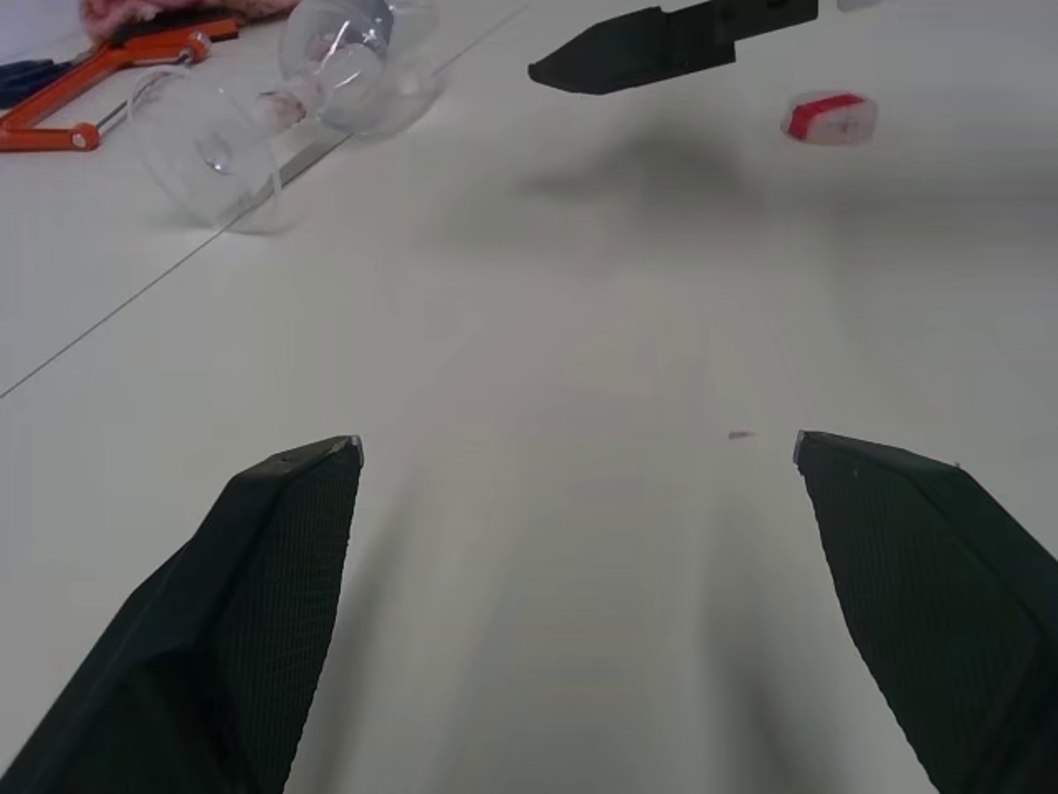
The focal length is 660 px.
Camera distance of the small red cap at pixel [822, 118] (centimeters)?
30.0 centimeters

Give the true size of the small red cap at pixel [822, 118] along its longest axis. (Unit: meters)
0.042 meters

